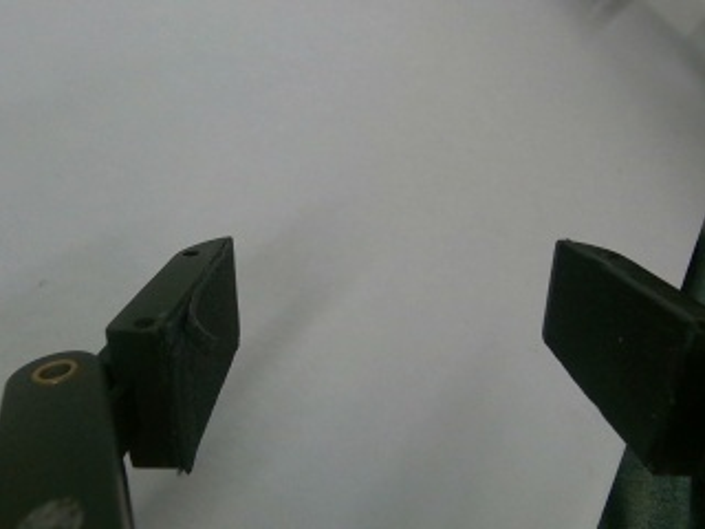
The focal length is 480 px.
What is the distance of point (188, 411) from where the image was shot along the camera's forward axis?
0.238 ft

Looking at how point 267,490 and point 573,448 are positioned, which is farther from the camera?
point 573,448

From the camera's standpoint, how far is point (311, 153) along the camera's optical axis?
0.627ft

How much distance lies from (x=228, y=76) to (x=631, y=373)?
0.569ft

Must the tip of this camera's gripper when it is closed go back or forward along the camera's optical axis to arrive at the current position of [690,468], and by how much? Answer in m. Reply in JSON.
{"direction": "back", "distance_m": 0.037}

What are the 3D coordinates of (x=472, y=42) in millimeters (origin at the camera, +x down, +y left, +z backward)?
(-122, -66, -264)

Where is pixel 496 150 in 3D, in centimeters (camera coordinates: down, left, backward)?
(-5.6, -7.1, -23.6)

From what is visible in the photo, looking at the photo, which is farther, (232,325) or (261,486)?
(261,486)

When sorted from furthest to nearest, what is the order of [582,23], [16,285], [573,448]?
[582,23] → [573,448] → [16,285]

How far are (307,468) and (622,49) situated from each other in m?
0.34

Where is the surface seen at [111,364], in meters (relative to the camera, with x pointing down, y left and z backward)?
(0.014, 0.035, -0.068)

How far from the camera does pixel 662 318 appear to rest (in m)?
0.07

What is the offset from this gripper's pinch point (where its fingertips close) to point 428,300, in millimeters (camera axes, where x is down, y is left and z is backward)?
(12, -21, -74)

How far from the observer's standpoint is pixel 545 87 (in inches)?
10.76

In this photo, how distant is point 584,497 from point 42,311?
194 mm

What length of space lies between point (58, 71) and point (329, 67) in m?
0.11

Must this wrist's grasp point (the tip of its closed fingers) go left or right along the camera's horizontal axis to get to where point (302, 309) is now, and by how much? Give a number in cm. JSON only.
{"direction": "left", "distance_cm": 2.5}

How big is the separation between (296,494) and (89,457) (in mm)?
103

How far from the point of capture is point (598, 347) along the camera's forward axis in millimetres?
90

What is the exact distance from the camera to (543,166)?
245 mm

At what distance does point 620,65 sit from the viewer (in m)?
0.32

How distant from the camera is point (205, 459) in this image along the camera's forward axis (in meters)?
0.13

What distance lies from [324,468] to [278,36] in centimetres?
17.6

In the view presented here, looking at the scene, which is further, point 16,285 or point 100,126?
point 100,126

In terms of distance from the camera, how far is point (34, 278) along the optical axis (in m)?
0.14

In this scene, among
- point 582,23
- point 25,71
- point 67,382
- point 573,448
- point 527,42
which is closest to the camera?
point 67,382

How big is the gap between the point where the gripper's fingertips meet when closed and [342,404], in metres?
0.06
